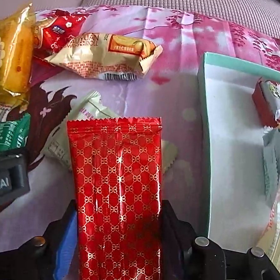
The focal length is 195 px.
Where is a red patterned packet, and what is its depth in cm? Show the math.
Location: (119, 199)
Edges: (77, 213), (161, 209)
Size in pixels = √((161 − 77)² + (213 − 209)²) = 84 px
True size ≈ 4.6 cm
Depth = focal length × true size / size in pixels = 195 × 4.6 / 84 = 10.7 cm
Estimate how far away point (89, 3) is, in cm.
31.9
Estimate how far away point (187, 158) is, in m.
0.14
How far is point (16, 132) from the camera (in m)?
0.14
